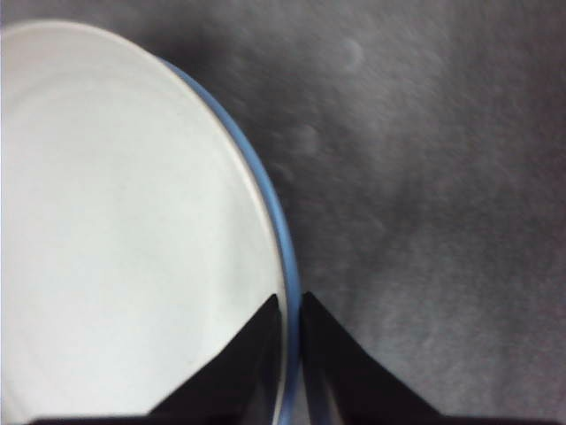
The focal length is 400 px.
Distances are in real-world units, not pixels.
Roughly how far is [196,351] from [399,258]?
9.1 centimetres

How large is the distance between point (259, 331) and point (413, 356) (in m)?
0.095

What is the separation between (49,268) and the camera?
0.607 ft

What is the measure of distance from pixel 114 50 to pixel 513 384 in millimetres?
196

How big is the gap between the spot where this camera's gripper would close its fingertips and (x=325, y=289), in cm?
5.6

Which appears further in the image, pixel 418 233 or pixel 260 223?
pixel 418 233

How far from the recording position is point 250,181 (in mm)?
124

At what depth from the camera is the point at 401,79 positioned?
179 mm

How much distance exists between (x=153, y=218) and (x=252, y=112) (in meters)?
0.071

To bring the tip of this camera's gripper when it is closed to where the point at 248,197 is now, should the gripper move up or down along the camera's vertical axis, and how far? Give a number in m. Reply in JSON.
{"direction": "up", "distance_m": 0.034}

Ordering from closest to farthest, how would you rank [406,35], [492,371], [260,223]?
1. [260,223]
2. [492,371]
3. [406,35]

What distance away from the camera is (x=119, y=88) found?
156 millimetres

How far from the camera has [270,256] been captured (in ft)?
0.447

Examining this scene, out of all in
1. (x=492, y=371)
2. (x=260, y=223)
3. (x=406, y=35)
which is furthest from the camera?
(x=406, y=35)

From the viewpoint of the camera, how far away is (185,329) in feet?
0.516

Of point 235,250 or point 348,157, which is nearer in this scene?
point 235,250

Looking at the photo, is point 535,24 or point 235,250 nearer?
point 235,250

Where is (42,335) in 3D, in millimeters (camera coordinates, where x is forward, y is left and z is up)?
(187, 116, -58)

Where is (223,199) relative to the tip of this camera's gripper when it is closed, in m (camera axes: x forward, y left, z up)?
(0.023, 0.026, 0.034)

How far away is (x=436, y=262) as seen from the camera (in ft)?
0.548

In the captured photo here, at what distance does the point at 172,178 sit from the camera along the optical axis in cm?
15.6

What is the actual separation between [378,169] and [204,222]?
3.14 inches

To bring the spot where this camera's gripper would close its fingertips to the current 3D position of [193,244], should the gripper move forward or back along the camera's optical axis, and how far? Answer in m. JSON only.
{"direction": "forward", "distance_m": 0.032}

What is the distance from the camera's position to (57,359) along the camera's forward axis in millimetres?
184

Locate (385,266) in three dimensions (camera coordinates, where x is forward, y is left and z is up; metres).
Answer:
(0.172, -0.041, -0.024)

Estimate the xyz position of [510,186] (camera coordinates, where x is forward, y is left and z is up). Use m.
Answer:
(0.164, -0.090, 0.010)

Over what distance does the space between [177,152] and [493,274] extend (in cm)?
13.4
